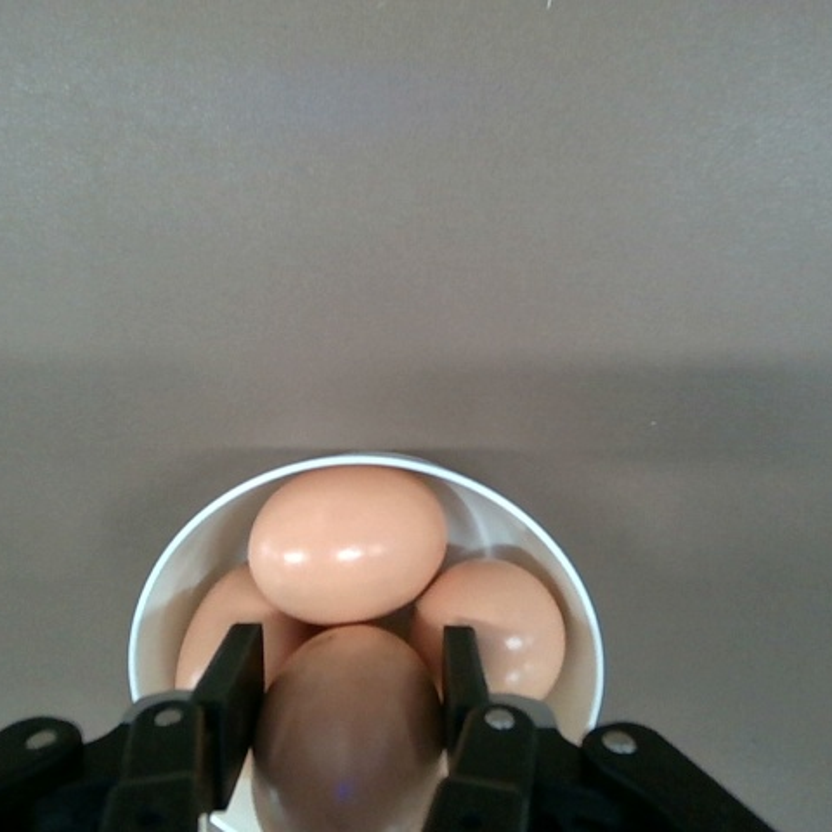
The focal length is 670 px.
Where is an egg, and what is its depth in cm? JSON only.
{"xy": [347, 541], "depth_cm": 15.8}
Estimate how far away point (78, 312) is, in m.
0.191
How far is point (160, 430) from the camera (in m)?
0.198
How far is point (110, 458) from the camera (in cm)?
20.0
